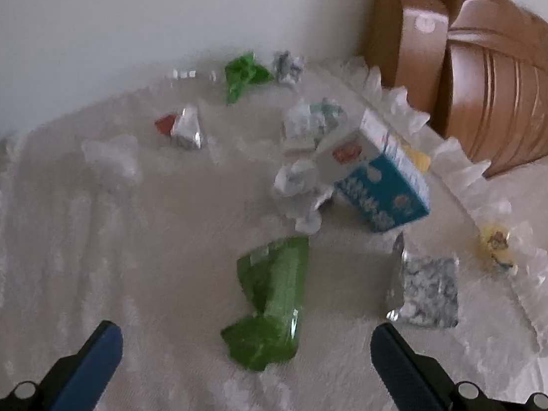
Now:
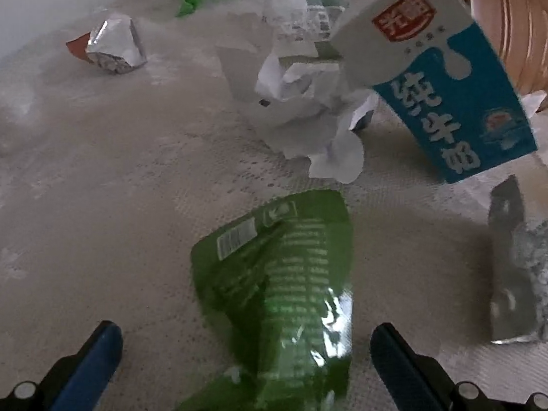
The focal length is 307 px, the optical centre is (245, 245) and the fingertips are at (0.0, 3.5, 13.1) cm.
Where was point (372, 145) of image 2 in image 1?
[337, 211]
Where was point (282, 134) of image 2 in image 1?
[286, 203]
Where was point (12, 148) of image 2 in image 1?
[120, 189]
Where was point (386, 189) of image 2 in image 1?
[340, 235]
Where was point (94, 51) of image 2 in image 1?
[175, 134]
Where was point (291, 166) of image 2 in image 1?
[288, 222]
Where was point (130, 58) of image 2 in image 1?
[198, 142]
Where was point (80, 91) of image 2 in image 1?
[164, 157]
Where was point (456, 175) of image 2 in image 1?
[383, 229]
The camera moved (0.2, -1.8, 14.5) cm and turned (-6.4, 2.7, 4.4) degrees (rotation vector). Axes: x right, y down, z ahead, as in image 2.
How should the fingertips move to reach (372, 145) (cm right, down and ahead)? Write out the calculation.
Same point in image 1: (337, 211)
Lens distortion: too large to triangulate
Depth by eye ≈ 15.9 cm
Right of the camera ≈ 7.3 cm
Down from the camera ≈ -5.8 cm
From the fingertips = (right, down, depth) - fingertips = (7.3, -5.8, 15.9) - (0.0, 3.5, 13.1) = (7.3, -9.3, 2.8) cm
Would closing now pinch that exact spot? no
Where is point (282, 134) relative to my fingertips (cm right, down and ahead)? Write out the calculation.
Same point in image 1: (286, 203)
Lens distortion: too large to triangulate
Depth by eye ≈ 14.4 cm
Right of the camera ≈ 1.8 cm
Down from the camera ≈ -5.5 cm
From the fingertips = (right, down, depth) - fingertips = (1.8, -5.5, 14.4) - (0.0, 3.5, 13.1) = (1.8, -9.0, 1.3) cm
Would closing now pinch that exact spot? no
